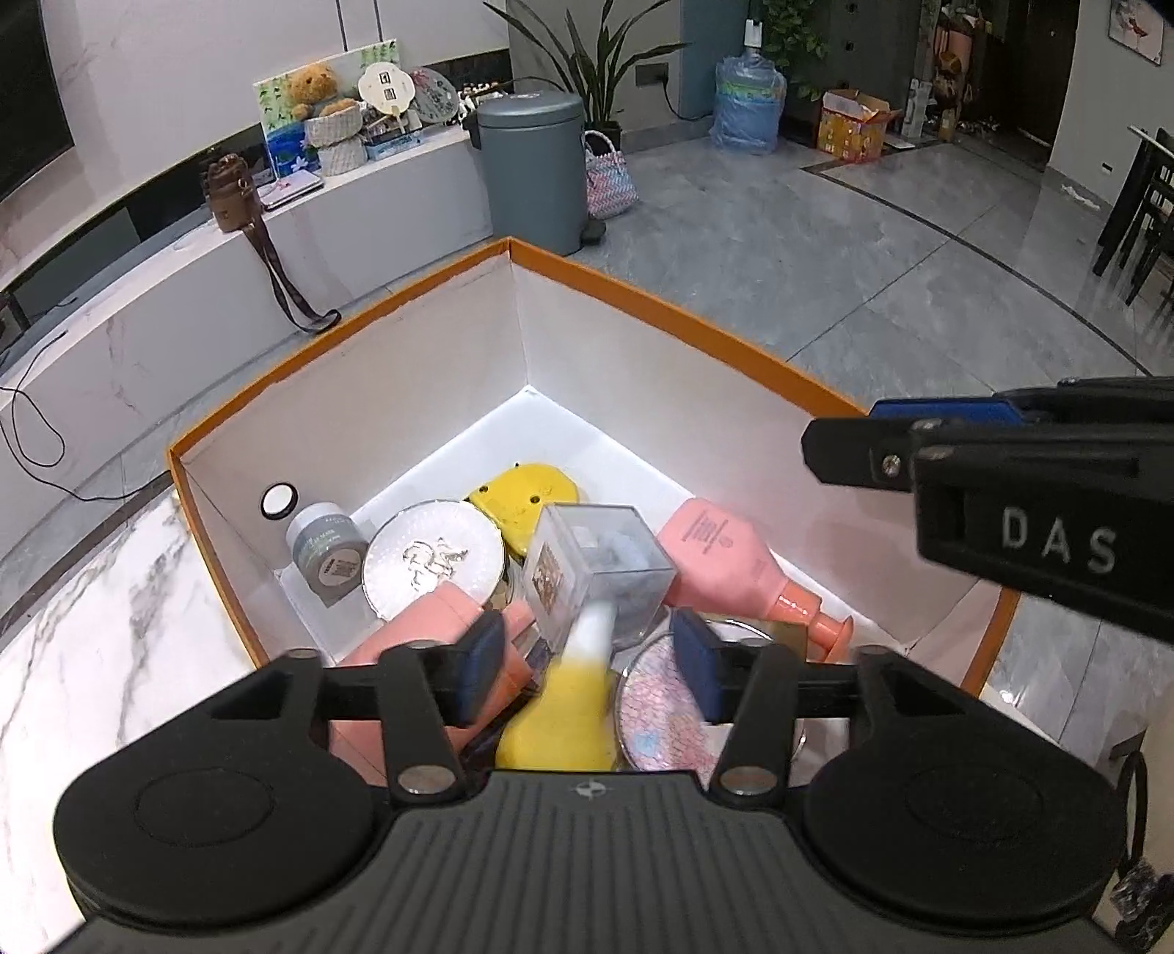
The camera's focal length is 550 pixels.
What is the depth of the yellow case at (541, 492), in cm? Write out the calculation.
True size ≈ 4.7 cm
Opposite edges: (496, 525), (566, 475)
Size in pixels = √((566 - 496)² + (525 - 475)²) = 86 px
Depth = focal length × true size / size in pixels = 550 × 4.7 / 86 = 30.1 cm
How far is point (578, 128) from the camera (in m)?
1.05
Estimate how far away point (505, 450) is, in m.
0.34
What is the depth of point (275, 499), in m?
0.26
